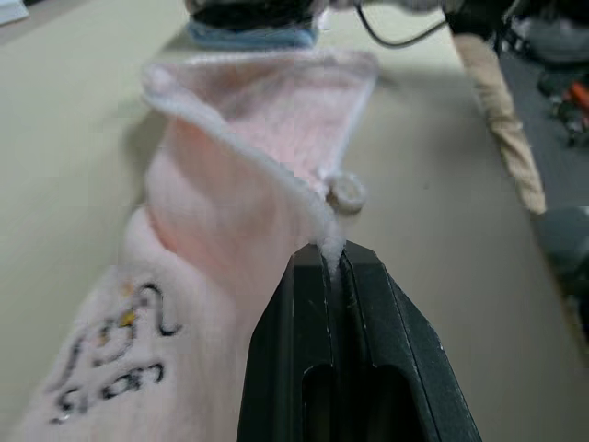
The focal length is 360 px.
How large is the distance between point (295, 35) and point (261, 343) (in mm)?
429

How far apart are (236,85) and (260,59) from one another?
47 millimetres

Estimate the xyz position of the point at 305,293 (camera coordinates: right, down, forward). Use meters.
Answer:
(0.002, 0.014, 0.069)

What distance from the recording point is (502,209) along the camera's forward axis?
225 millimetres

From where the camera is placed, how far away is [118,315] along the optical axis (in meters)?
0.168

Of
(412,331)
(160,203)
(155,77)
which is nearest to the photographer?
(412,331)

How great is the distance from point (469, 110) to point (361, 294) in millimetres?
302

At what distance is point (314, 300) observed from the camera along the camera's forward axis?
0.068 meters

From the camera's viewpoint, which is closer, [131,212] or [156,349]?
[156,349]

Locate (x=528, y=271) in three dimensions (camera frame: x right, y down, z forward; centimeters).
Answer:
(12.5, 2.6, 19.0)

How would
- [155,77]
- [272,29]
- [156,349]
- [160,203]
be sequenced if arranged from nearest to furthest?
[156,349], [160,203], [155,77], [272,29]

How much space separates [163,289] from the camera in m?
0.171

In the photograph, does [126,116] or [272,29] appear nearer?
[126,116]

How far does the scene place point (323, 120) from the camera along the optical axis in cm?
30.0

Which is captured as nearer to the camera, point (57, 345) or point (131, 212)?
point (57, 345)

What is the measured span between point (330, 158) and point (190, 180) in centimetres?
10.3

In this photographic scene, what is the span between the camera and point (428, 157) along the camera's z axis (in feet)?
0.870

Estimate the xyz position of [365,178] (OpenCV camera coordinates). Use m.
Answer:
(0.050, -0.030, 0.250)

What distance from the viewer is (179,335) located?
155 millimetres

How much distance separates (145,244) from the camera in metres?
0.190

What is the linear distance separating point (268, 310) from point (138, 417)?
3.90 inches

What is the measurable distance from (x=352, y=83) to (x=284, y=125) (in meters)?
0.103

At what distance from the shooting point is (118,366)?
5.90 inches
